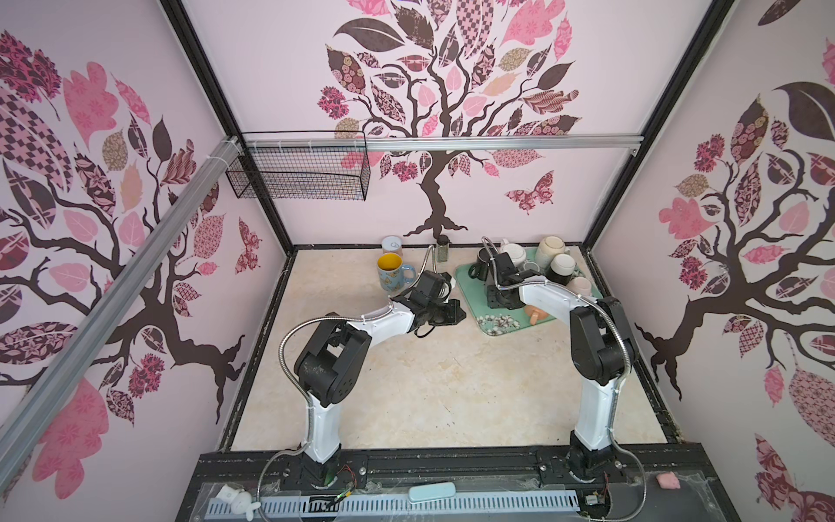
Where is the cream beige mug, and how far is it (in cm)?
(549, 246), 110.6 cm
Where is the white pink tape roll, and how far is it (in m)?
(391, 244), 1.159 m
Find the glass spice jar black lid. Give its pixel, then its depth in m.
(442, 241), 1.129 m
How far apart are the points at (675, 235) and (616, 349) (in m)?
0.529
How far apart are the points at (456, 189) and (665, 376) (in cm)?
85.1
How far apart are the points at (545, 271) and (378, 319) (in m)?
0.742
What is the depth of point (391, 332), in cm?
64.3
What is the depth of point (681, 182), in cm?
83.5
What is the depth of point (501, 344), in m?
0.970
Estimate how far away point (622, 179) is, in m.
1.032
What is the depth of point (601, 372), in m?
0.532
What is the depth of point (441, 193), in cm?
111.8
